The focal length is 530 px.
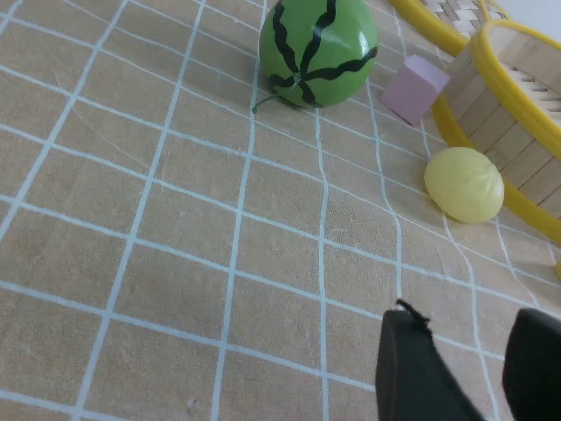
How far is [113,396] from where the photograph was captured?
0.631 feet

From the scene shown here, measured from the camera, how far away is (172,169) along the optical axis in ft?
0.934

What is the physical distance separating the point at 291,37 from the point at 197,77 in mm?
69

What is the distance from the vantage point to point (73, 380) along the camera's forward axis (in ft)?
0.619

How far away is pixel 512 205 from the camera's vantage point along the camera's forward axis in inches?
16.35

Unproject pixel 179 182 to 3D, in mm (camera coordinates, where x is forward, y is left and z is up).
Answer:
(280, 54, 15)

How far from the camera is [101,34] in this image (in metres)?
0.335

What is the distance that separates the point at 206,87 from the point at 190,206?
111 millimetres

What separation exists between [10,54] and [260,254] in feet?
0.569

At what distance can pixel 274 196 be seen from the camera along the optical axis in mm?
310

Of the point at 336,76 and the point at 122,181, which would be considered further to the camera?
the point at 336,76

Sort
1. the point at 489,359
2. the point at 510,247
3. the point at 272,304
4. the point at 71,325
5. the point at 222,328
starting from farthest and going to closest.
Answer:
the point at 510,247
the point at 489,359
the point at 272,304
the point at 222,328
the point at 71,325

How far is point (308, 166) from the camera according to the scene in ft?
1.136

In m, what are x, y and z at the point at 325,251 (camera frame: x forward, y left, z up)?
(0.300, -0.025, -0.023)

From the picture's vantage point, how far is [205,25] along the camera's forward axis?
40.6cm

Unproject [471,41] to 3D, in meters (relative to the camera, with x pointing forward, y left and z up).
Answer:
(0.459, -0.162, 0.144)

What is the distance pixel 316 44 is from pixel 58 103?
6.19 inches

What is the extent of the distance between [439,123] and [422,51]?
0.142 meters

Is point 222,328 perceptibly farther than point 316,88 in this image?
No

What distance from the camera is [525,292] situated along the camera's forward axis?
366mm

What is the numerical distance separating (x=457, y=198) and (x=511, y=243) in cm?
7.4

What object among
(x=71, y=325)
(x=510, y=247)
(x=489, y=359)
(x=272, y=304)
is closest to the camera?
(x=71, y=325)

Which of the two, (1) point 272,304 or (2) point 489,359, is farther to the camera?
(2) point 489,359
